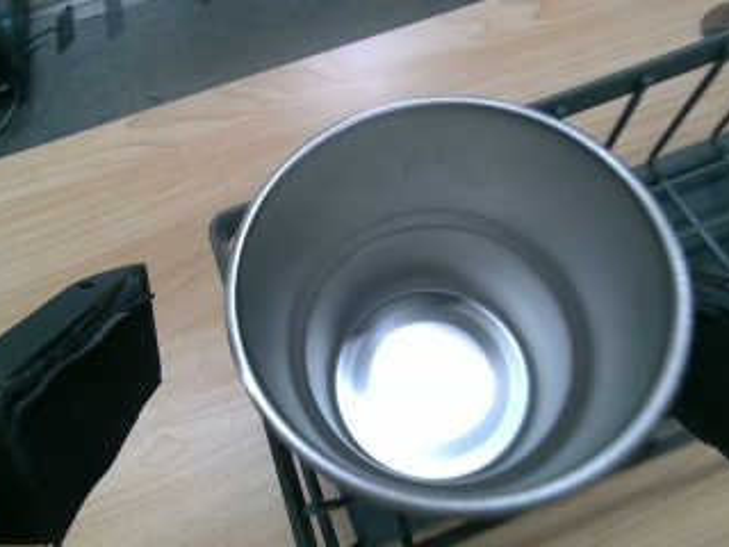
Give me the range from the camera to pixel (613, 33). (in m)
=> That's 0.282 m.
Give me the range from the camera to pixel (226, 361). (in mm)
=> Around 220 mm.
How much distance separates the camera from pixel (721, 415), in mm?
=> Depth: 75 mm.
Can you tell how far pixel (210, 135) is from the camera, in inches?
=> Around 10.8 in.
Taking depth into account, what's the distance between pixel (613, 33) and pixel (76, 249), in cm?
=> About 31.7 cm.
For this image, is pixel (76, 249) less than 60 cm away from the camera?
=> Yes
